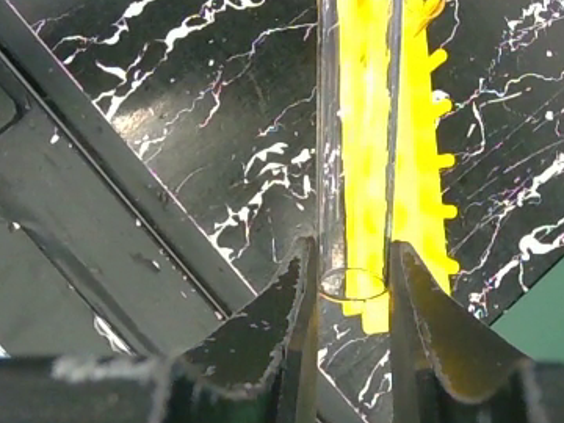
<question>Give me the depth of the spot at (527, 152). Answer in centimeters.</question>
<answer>45.0 centimeters.</answer>
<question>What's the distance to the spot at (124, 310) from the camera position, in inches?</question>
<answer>17.4 inches.</answer>
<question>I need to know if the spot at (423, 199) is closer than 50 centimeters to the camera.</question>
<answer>Yes.</answer>
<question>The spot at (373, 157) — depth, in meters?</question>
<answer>0.134 meters.</answer>
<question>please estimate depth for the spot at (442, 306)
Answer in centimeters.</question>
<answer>10.0 centimeters.</answer>
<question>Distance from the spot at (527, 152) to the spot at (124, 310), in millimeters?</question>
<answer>314 millimeters.</answer>
